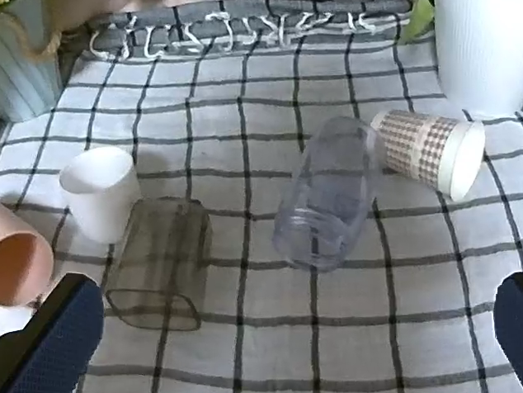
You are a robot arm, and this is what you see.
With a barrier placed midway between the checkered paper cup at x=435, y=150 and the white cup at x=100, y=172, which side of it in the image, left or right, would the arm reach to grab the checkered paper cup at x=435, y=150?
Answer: right
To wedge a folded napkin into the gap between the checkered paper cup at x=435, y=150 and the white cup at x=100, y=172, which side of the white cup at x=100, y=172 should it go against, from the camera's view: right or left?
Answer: right
